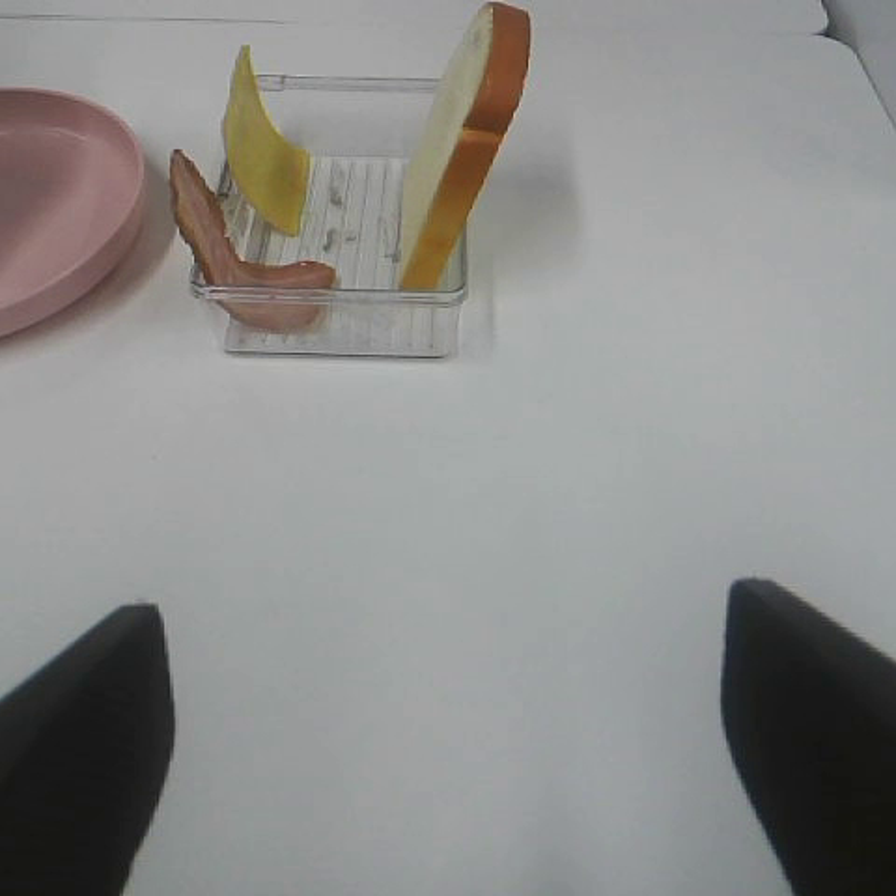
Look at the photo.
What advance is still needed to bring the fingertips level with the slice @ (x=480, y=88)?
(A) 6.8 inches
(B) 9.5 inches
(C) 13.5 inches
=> (C) 13.5 inches
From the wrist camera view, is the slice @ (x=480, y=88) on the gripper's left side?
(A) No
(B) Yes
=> (A) No
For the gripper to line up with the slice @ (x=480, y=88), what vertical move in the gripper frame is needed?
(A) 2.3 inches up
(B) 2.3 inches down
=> (A) 2.3 inches up
